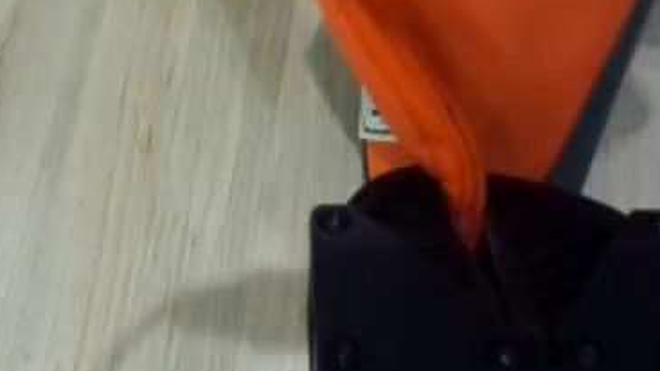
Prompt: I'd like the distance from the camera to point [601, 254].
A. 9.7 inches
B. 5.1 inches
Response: B. 5.1 inches

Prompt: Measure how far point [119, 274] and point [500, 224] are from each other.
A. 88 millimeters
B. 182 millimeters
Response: B. 182 millimeters

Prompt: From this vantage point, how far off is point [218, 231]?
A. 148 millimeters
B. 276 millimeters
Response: B. 276 millimeters

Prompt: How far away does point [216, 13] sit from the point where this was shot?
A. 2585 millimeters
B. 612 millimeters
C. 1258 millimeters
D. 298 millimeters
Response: D. 298 millimeters

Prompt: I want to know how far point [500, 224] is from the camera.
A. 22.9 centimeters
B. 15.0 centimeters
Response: B. 15.0 centimeters

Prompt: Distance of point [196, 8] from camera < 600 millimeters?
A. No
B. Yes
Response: B. Yes

